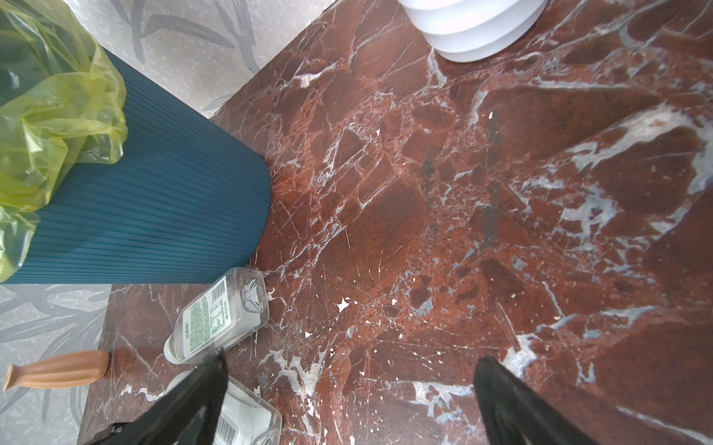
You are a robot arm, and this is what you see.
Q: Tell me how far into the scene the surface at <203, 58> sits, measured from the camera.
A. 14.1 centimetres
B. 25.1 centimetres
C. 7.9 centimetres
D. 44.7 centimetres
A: D. 44.7 centimetres
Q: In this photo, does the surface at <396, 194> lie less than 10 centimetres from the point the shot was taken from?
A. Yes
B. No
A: B. No
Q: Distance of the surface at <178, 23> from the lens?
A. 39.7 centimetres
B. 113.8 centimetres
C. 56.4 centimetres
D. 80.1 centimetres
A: A. 39.7 centimetres
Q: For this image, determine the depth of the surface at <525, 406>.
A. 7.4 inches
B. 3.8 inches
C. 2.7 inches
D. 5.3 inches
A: C. 2.7 inches
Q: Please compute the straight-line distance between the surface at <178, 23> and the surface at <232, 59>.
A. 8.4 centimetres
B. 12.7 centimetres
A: A. 8.4 centimetres
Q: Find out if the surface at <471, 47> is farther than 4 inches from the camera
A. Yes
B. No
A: A. Yes
